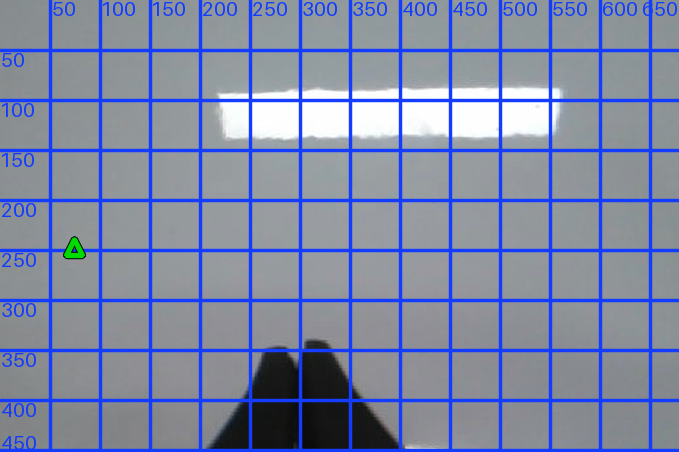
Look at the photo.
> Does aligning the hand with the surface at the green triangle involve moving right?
No.
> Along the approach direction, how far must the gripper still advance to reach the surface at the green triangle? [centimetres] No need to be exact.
~24 centimeters.
